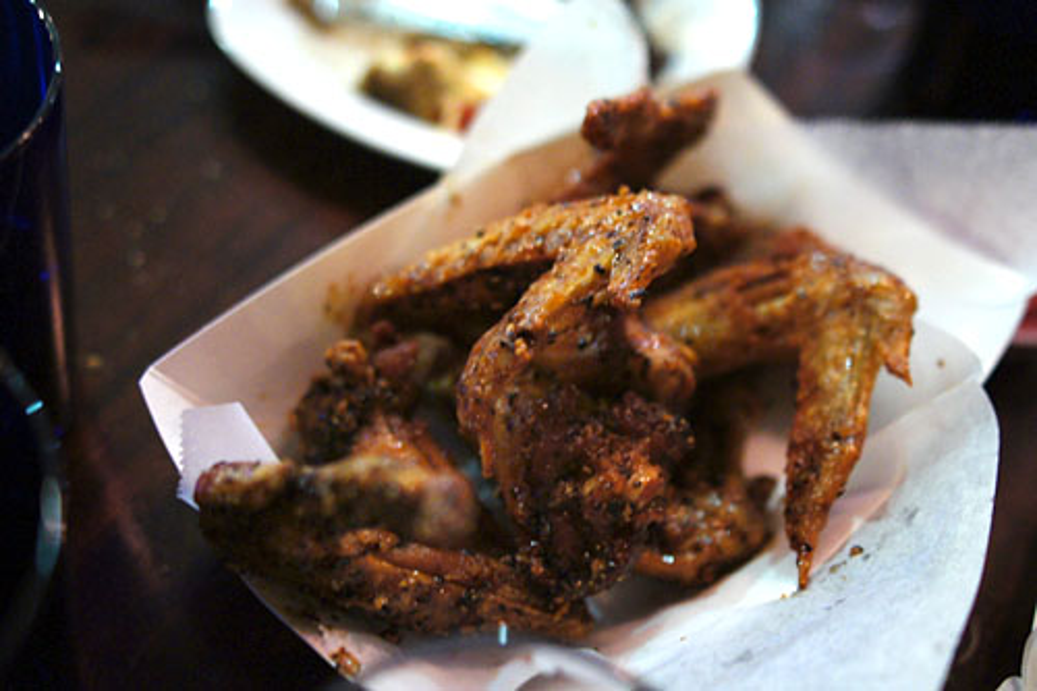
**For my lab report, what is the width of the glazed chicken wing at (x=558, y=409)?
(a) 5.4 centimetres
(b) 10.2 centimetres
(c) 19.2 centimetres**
a

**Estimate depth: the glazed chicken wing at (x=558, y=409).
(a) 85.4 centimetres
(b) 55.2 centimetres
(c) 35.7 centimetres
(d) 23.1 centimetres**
c

